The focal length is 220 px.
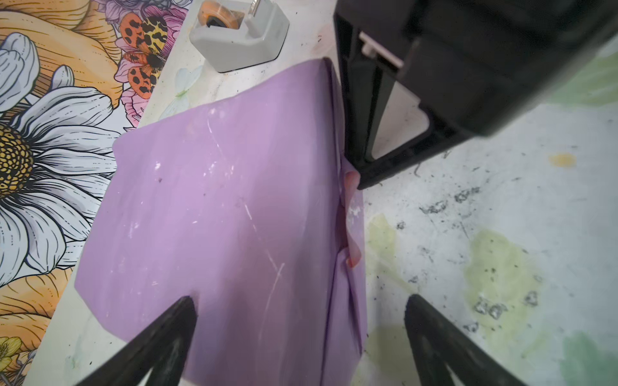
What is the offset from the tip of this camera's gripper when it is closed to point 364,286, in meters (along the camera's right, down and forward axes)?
(0.039, 0.007, 0.039)

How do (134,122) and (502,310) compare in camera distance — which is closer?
(502,310)

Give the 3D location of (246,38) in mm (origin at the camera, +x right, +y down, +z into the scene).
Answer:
(-61, -153, 241)

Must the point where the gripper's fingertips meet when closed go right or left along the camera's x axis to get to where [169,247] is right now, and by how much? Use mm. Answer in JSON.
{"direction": "left", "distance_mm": 86}

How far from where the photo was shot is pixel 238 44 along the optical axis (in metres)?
0.25

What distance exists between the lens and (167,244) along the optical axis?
0.475ft

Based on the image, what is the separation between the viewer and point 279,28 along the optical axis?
9.57 inches

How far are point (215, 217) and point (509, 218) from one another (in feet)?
0.54

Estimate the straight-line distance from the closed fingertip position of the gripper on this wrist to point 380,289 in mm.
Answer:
63

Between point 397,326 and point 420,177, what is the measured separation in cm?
8.5

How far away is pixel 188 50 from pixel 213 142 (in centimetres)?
32.7

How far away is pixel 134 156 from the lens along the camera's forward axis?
19.4 cm

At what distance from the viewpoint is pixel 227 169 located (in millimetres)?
144

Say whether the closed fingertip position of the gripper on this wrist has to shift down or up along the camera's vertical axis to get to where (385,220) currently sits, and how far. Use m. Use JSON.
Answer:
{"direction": "up", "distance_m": 0.030}

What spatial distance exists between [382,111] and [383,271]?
89mm

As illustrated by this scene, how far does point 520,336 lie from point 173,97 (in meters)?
0.45

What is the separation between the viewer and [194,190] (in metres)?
0.15

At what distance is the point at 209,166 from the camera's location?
6.01 inches

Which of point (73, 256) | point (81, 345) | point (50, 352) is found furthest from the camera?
point (73, 256)

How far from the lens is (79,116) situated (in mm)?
369

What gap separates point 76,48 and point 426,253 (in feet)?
1.81

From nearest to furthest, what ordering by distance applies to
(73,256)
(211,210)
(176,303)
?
(176,303) → (211,210) → (73,256)

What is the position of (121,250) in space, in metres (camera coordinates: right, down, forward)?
(-0.133, 0.045, 0.160)

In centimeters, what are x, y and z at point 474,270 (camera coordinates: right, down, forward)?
(9.1, 4.2, 11.4)

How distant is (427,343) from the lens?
0.08 metres

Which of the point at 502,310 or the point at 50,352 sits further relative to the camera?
the point at 50,352

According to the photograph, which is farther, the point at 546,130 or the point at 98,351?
the point at 98,351
